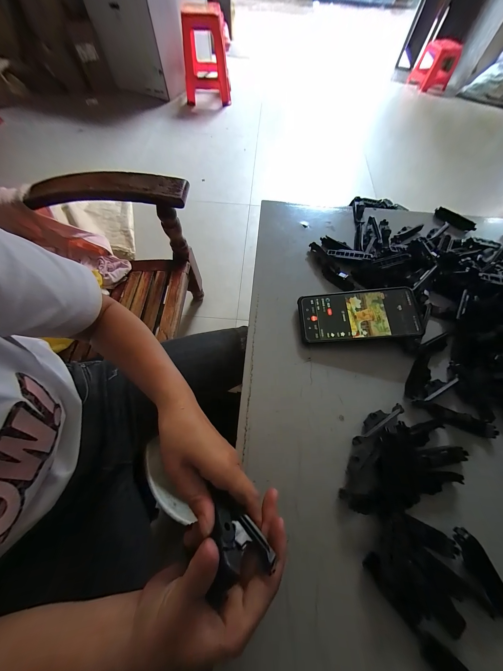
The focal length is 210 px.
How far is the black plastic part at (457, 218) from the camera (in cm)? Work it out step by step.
Opposite edges: (434, 210), (475, 229)
Actual size ~ 9.1 cm
Size in the image = sqrt((475 - 434)**2 + (229 - 210)**2) = 45 px
Depth = focal length * actual size / size in the image = 210 * 9.1 / 45 = 42.5 cm
